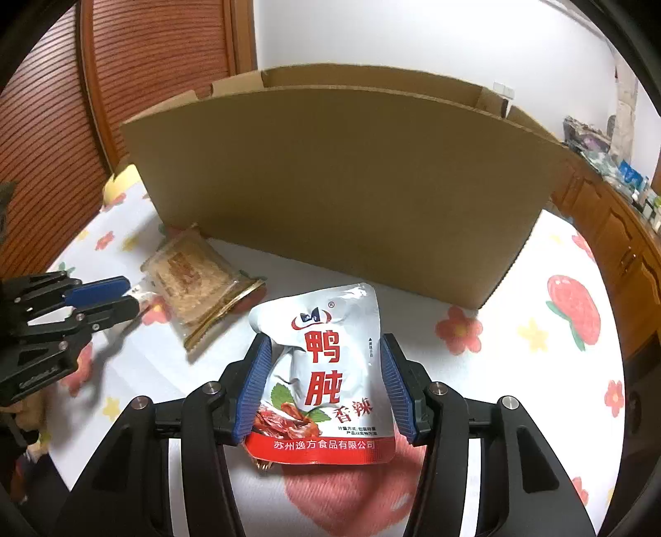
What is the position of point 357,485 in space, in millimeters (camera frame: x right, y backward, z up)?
(17, -91, -103)

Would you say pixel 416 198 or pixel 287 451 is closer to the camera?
pixel 287 451

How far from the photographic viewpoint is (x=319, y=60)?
1.48m

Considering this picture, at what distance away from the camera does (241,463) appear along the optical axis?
0.326ft

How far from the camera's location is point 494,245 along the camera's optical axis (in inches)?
4.32

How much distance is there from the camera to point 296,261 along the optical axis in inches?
7.44

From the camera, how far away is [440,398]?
69 millimetres

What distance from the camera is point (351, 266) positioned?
0.17 metres

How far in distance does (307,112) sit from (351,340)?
0.11 metres

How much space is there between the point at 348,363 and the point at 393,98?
115 mm

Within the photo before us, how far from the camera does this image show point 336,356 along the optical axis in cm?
11.2

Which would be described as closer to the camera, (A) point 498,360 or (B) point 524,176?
(B) point 524,176

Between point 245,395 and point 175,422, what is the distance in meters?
0.03

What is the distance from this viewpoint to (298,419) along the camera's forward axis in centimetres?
9.7

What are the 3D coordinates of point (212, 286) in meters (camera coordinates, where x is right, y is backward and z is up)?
(-0.071, -0.151, -0.008)

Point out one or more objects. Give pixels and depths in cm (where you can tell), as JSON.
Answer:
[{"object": "ribbed wooden door", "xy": [145, 61]}, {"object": "open cardboard box", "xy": [330, 181], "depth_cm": 12.4}, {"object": "wooden cabinet", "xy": [619, 248]}, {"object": "cake pack", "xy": [193, 286], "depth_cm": 15.2}]

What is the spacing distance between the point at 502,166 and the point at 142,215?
1.159 feet

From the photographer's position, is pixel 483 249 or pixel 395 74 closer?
pixel 483 249
